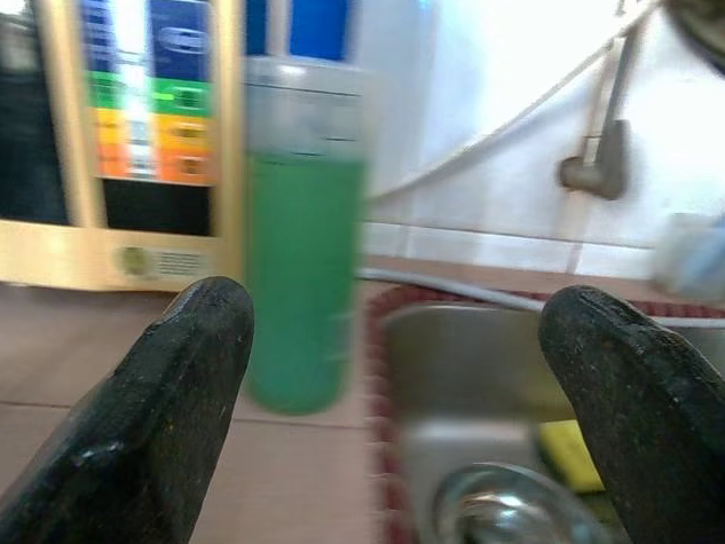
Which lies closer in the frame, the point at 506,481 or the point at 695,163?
the point at 506,481

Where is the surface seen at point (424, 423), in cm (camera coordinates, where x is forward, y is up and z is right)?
(42.9, -14.1, 5.7)

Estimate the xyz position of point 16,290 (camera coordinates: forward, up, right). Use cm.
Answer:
(31.9, -1.3, -24.0)

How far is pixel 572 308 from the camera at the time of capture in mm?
92

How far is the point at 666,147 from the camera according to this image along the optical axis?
46.1cm

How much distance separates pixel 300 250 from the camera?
7.99 inches

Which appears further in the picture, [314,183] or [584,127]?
[584,127]

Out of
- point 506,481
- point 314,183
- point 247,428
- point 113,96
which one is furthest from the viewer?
point 506,481

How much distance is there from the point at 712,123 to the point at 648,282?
0.170 metres

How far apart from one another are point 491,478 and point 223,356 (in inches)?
14.81

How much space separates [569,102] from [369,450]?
38.2cm

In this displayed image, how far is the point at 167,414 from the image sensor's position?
61 mm

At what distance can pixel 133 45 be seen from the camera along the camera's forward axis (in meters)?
0.238

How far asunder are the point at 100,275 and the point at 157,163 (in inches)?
3.26

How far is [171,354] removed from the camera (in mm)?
67

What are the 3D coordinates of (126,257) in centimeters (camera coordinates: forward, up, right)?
(28.2, 0.9, -14.5)

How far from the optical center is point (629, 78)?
17.01 inches

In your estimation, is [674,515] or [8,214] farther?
[8,214]

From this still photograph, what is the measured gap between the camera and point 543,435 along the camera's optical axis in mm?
451

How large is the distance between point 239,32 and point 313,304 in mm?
149

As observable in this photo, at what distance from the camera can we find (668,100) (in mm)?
443

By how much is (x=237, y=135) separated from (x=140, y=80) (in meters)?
0.056

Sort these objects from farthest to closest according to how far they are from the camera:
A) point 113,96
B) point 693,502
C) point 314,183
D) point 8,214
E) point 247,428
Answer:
1. point 8,214
2. point 113,96
3. point 247,428
4. point 314,183
5. point 693,502
